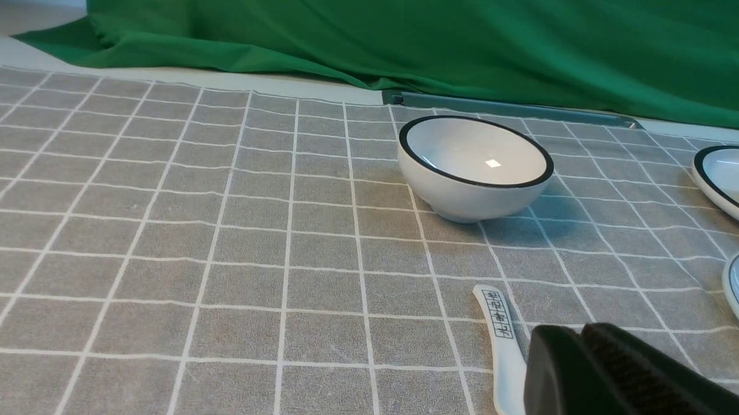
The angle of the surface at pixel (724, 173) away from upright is 69 degrees.
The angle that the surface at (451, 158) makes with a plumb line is 45 degrees.
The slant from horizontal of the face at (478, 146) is 55 degrees.
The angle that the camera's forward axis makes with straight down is 57 degrees.
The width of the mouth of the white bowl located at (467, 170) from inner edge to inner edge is 0.102 m.
